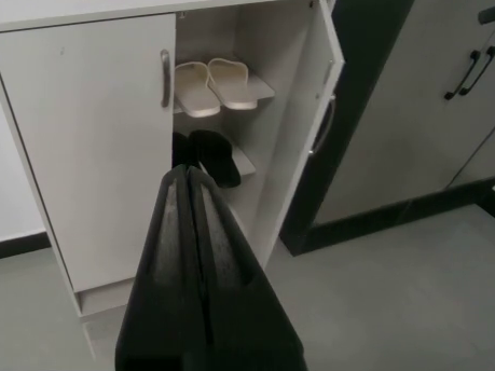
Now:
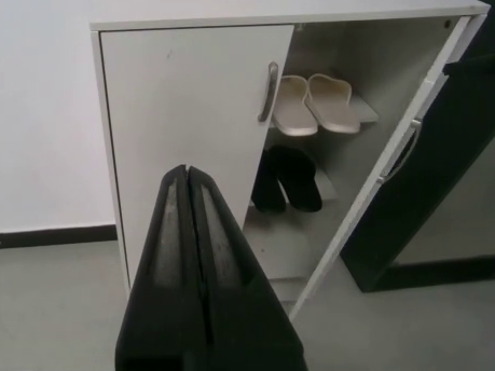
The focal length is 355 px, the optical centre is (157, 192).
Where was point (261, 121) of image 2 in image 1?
[164, 106]
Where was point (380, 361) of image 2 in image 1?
[314, 314]
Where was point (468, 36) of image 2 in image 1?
[329, 14]
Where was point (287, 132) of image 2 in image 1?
[193, 114]
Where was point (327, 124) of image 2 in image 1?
[228, 103]
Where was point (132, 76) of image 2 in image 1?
[28, 75]
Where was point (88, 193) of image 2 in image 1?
[19, 202]
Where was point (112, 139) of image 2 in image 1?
[21, 141]
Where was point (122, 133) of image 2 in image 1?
[30, 133]
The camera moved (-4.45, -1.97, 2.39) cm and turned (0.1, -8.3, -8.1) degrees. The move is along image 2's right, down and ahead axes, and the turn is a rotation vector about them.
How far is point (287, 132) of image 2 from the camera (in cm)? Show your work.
Match in image 1: (193, 114)
Lens distortion: small
Without the rotation = (193, 114) rotated by (-0.1, 8.3, 8.1) degrees = (257, 122)
Shift in x = 257 - 287 = -30 px
Pixels from centre = 257 - 157 = 100 px
Depth = (focal length * move right - pixels from centre * move ahead) / shift = (355 * (-4.45) - 100 * 2.39) / (-30) = (-1579.75 - 239) / (-30) = -1818.75 / (-30) = 60.6 cm
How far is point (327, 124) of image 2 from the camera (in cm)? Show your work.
Match in image 1: (228, 103)
Lens distortion: small
Without the rotation = (228, 103) rotated by (-0.1, 8.3, 8.1) degrees = (296, 115)
Shift in x = 296 - 327 = -31 px
Pixels from centre = 296 - 157 = 139 px
Depth = (focal length * move right - pixels from centre * move ahead) / shift = (355 * (-4.45) - 139 * 2.39) / (-31) = (-1579.75 - 332.21) / (-31) = -1911.96 / (-31) = 61.7 cm
